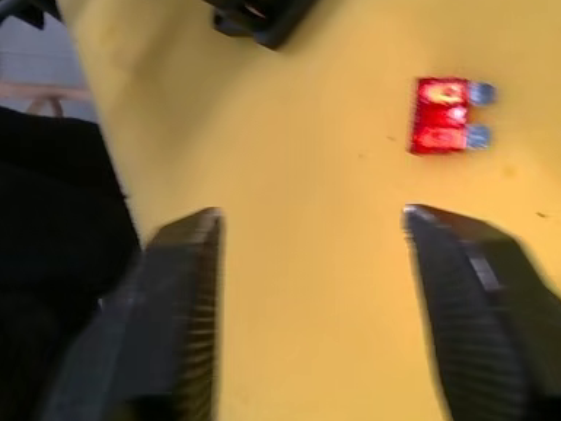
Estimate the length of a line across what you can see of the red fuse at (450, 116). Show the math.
True size ≈ 1.7 cm
Edge pixels: (447, 151), (455, 79)
Size in pixels = sqrt((455 - 447)^2 + (151 - 79)^2) = 72 px
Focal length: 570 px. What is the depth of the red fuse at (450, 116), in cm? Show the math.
Distance from the camera = focal length * true size / size in pixels = 570 * 1.7 / 72 = 13.5 cm
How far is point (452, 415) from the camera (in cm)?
8.0
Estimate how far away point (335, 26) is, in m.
0.171
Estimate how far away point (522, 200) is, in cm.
12.0
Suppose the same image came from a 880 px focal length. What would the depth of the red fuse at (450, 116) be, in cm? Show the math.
Distance from the camera = focal length * true size / size in pixels = 880 * 1.7 / 72 = 20.8 cm
